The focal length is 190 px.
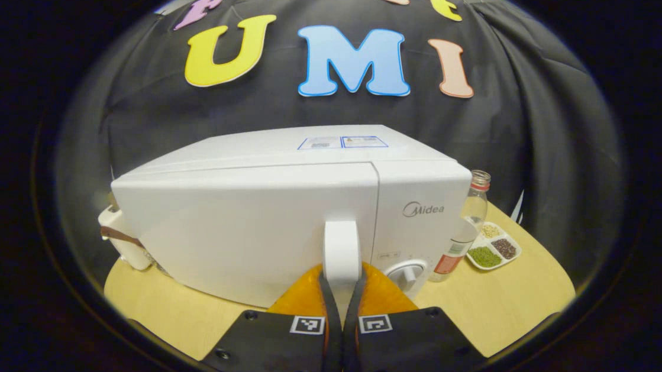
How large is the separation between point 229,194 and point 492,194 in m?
0.93

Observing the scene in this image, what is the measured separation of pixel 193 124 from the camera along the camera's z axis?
48.7cm

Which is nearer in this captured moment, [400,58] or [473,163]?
[400,58]

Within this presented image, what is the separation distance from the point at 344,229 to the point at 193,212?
12.5 centimetres

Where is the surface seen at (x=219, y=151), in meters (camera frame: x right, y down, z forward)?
(-0.137, -0.046, 0.199)

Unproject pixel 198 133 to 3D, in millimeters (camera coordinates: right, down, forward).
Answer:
(-456, -197, 505)

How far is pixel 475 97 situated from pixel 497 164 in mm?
338

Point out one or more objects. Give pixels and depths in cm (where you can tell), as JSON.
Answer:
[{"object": "brown strap", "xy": [119, 236]}, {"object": "clear bottle", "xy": [474, 212]}, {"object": "white microwave oven", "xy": [245, 223], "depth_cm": 12.9}]

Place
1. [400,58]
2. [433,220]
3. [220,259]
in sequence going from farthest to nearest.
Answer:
1. [400,58]
2. [220,259]
3. [433,220]

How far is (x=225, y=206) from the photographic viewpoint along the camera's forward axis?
12.2cm

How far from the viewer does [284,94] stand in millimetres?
507

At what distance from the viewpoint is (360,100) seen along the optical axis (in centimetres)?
52.2

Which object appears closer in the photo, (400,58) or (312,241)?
(312,241)

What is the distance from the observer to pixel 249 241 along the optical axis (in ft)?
0.45

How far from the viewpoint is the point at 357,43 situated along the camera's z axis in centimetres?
44.3

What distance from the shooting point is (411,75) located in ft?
1.59

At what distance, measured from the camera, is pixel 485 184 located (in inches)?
7.02

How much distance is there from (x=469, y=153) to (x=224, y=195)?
0.76 metres
